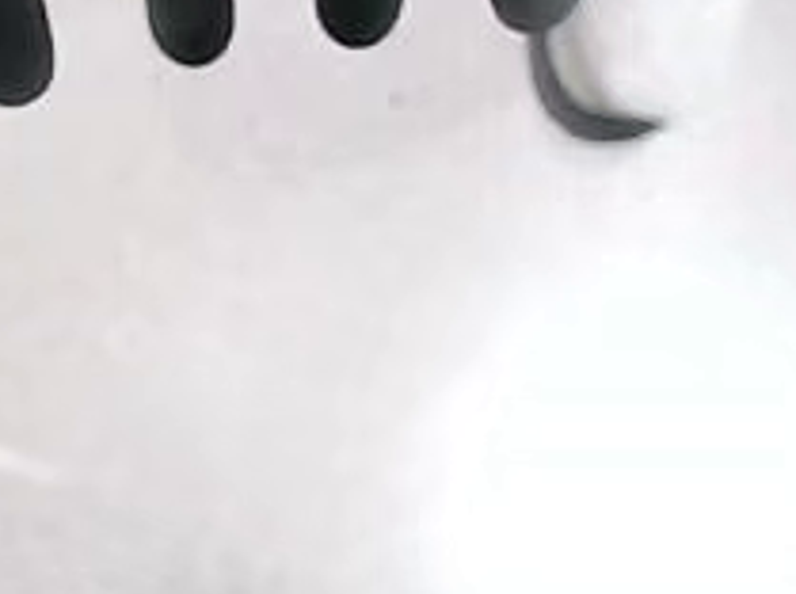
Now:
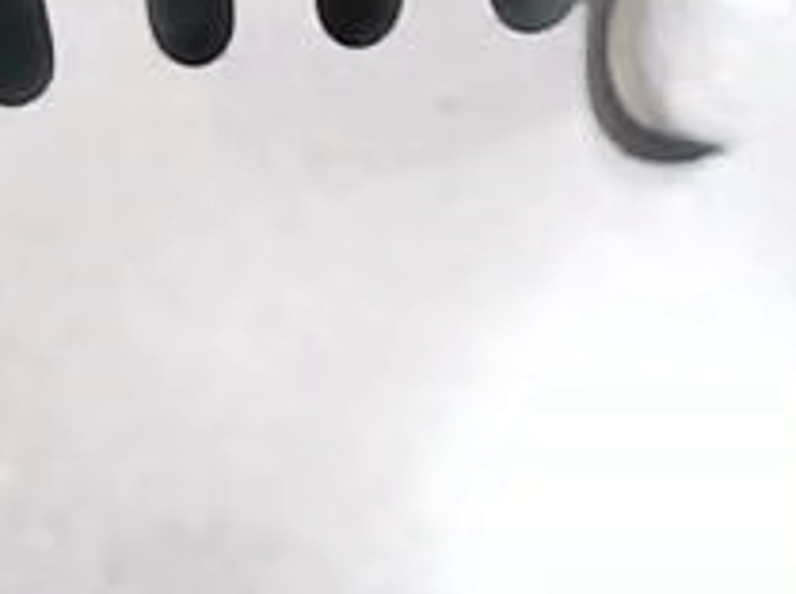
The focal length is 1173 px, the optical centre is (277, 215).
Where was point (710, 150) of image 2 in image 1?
[650, 128]
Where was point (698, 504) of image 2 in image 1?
[666, 466]
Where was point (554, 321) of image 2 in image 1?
[516, 300]
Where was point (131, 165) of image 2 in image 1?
[98, 178]
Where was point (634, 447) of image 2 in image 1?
[601, 415]
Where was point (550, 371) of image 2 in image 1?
[516, 348]
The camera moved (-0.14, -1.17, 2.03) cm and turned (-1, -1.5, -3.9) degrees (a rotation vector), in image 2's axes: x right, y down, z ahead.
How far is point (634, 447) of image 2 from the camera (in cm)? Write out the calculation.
In image 1: (601, 415)
Lens distortion: small
Corrected for the turn = (601, 415) rotated by (1, 1.5, 3.9) degrees = (619, 418)
Shift in y = 418 - 447 = -29 px
Pixels from centre = 418 - 215 = 203 px
Depth = (focal length * move down - pixels from centre * move ahead) / shift = (1173 * (-1.17) - 203 * 2.03) / (-29) = (-1372.41 - 412.09) / (-29) = -1784.5 / (-29) = 61.5 cm
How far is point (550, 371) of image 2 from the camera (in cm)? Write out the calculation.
In image 1: (516, 348)
Lens distortion: small
Corrected for the turn = (516, 348) rotated by (1, 1.5, 3.9) degrees = (539, 345)
Shift in y = 345 - 371 = -26 px
Pixels from centre = 345 - 215 = 130 px
Depth = (focal length * move down - pixels from centre * move ahead) / shift = (1173 * (-1.17) - 130 * 2.03) / (-26) = (-1372.41 - 263.9) / (-26) = -1636.31 / (-26) = 62.9 cm
